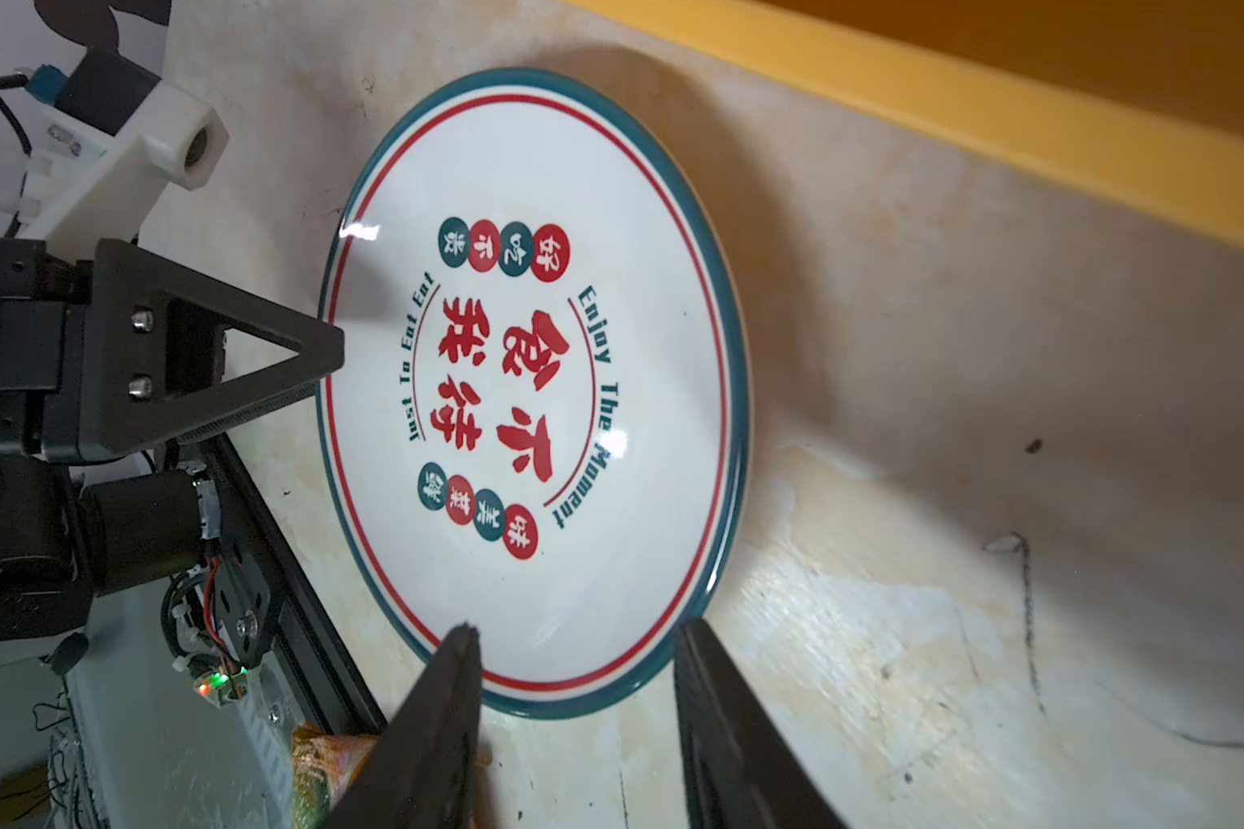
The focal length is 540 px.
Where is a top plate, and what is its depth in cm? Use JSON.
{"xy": [534, 402], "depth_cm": 19.1}
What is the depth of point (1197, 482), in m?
0.101
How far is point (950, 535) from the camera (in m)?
0.124
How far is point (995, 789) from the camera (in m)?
0.120
